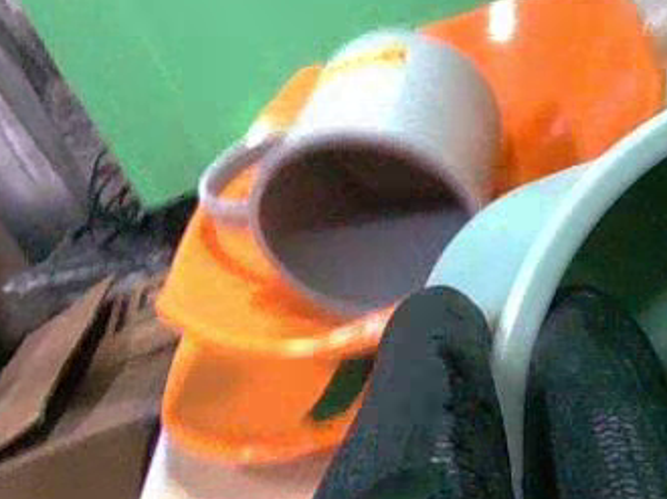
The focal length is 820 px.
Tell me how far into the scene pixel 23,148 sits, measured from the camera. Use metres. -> Estimated at 1.338 metres.
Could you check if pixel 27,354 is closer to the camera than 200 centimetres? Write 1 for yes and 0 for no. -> 1
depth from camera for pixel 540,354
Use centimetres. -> Around 7.8 centimetres.
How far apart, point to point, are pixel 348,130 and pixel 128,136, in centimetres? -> The distance is about 38.9 centimetres.
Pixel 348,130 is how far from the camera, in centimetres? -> Maybe 26.6 centimetres.
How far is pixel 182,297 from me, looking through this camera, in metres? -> The depth is 0.297 metres.
